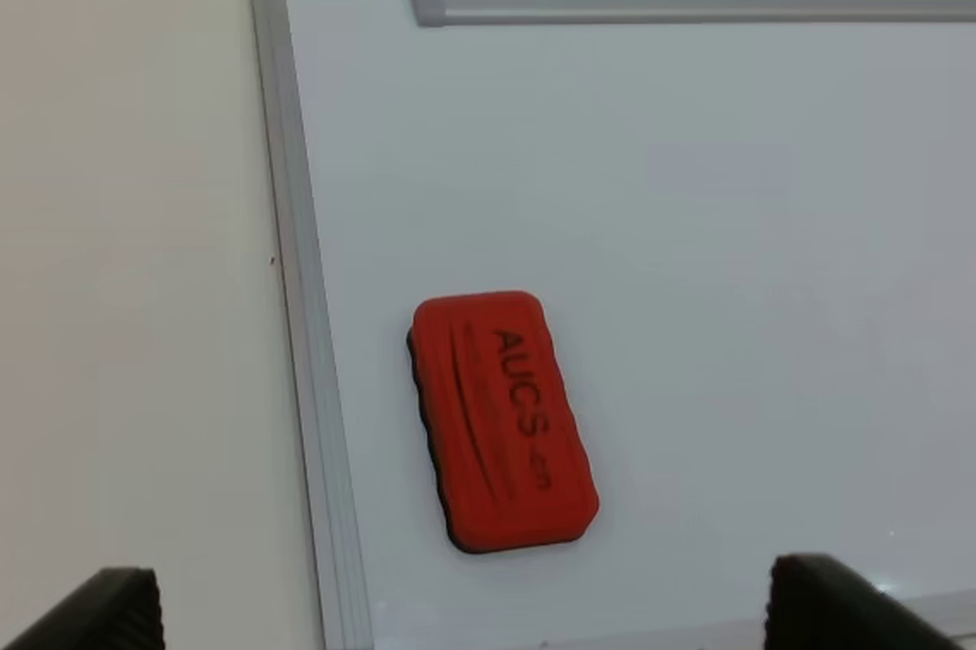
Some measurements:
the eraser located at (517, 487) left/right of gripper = Right
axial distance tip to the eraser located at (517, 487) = 23.4cm
